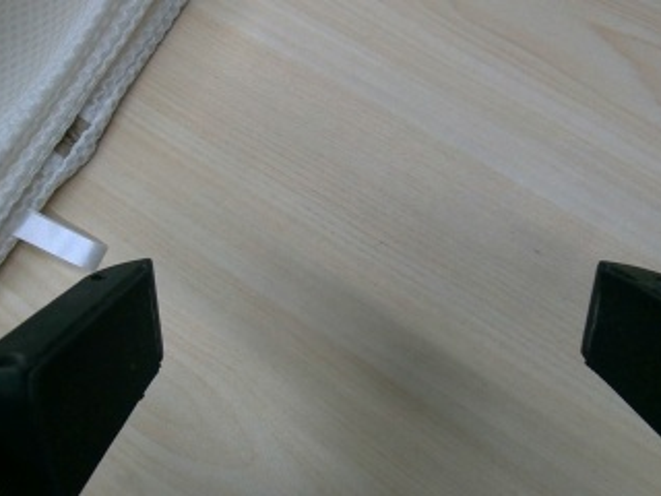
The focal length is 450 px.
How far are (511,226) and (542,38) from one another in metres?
0.075

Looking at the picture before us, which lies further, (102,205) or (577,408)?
(102,205)

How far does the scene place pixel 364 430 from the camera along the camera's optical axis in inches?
5.85

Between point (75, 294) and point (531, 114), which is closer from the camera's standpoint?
point (75, 294)

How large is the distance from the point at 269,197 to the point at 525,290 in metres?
0.096

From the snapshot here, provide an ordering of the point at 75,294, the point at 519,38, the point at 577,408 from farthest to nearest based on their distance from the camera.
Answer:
the point at 519,38 > the point at 577,408 > the point at 75,294

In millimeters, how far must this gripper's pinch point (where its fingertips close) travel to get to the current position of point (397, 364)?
53

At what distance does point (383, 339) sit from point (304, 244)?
0.142ft

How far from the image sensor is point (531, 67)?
168 millimetres

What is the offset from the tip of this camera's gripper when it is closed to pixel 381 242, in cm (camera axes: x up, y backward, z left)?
(0.8, -4.8, -0.9)

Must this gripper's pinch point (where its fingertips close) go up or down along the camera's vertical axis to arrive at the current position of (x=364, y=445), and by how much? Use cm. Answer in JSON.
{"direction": "down", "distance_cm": 5.9}

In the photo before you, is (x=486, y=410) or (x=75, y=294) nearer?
(x=75, y=294)

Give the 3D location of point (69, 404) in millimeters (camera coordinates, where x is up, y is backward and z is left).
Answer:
(-22, -63, 37)

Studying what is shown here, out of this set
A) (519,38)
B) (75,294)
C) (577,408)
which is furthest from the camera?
(519,38)

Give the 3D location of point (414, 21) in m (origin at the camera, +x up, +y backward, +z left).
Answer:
(0.089, -0.175, -0.033)

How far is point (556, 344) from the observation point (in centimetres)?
14.9

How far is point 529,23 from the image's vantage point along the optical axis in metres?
0.171

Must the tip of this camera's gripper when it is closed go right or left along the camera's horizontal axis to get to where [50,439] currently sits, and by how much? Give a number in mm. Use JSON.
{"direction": "left", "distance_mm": 46}

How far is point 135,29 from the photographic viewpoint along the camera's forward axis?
0.598 ft

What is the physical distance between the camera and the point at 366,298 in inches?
6.16

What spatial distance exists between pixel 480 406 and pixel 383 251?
0.061m

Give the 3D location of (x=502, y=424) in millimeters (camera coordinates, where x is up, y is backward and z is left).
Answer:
(-58, -146, -56)

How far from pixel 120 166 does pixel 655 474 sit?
21.3 centimetres

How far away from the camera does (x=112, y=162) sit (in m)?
0.174

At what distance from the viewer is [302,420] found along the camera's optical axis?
0.151 metres

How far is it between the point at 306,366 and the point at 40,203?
0.121 metres

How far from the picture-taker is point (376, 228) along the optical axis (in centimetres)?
16.1
